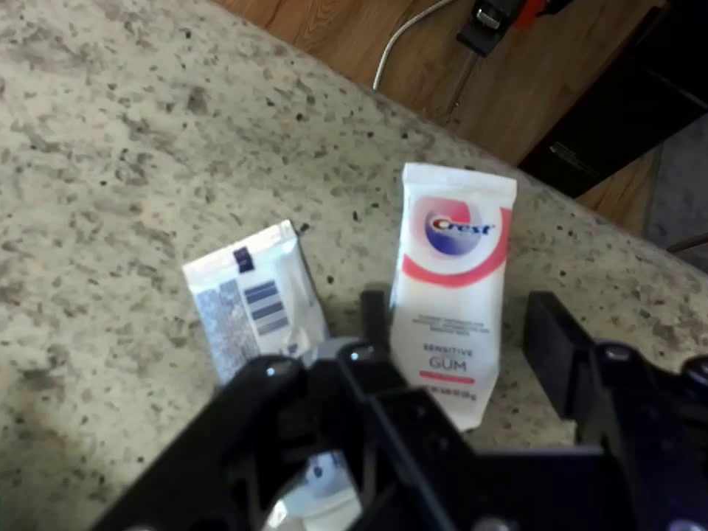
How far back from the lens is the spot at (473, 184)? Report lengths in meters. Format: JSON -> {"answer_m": 0.176}
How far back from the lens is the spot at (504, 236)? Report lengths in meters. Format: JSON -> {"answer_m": 0.173}
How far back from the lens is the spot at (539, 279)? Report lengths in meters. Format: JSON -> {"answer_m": 0.175}
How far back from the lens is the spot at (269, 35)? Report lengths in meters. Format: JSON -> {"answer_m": 0.185}
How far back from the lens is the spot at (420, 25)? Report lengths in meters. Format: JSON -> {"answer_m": 1.052}
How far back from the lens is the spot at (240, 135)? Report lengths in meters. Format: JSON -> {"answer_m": 0.179}
